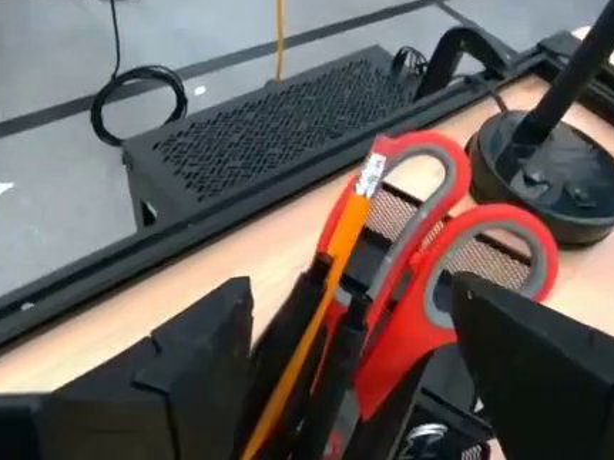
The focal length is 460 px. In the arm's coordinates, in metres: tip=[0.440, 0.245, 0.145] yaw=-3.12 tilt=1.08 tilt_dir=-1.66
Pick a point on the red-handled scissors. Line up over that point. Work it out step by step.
Red-handled scissors: pixel (418, 332)
Going straight down, the gripper lands at: (267, 444)
Error right in the picture: about 0.029 m
Error up in the picture: about 0.005 m
Picture right, in the arm's axes = (cos(yaw), sin(yaw)) = (cos(-3.12), sin(-3.12)) = (-1.000, -0.022)
Picture up, in the arm's axes = (-sin(yaw), cos(yaw)) = (0.022, -1.000)
Move = error right * picture right + error up * picture up = 0.029 * (-1.000, -0.022) + 0.005 * (0.022, -1.000) = (-0.029, -0.006) m
Target = tip + move = (0.440, 0.245) + (-0.029, -0.006) = (0.411, 0.239) m
Length of the move = sqrt((-0.029)^2 + (-0.006)^2) = 0.030 m
Lined up before the move (within 0.02 m)? 0.030 >= 0.02, so no
